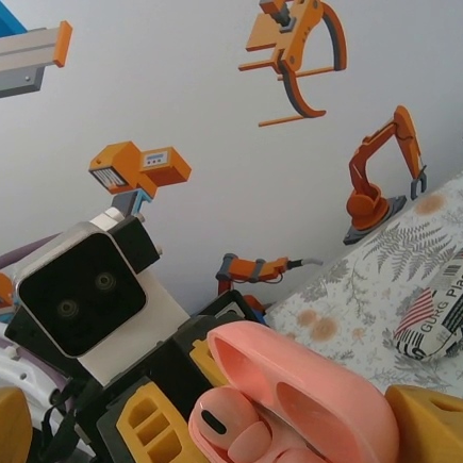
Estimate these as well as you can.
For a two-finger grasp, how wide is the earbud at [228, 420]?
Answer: ~14mm.
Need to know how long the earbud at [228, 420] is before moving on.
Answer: ~21mm.
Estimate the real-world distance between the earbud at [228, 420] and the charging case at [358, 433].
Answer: ~37mm.
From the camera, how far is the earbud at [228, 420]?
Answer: ~108mm.
